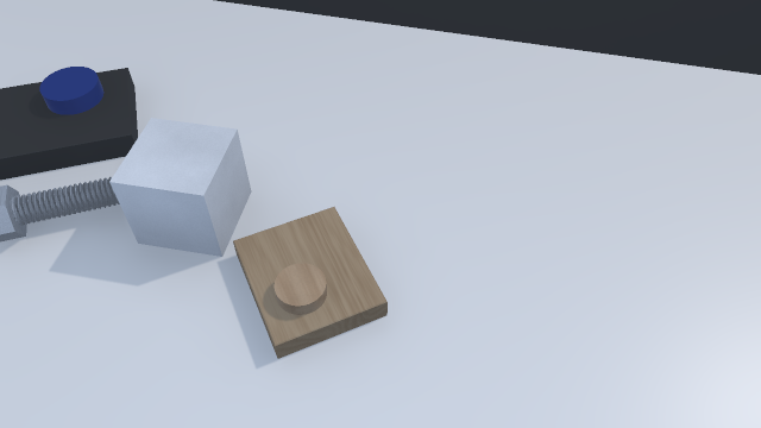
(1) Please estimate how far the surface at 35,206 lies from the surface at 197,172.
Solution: around 95 millimetres
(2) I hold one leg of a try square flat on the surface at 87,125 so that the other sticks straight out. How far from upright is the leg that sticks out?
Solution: around 0 degrees
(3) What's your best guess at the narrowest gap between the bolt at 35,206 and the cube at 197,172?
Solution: around 5 millimetres
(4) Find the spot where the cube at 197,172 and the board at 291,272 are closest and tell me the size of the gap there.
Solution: around 7 millimetres
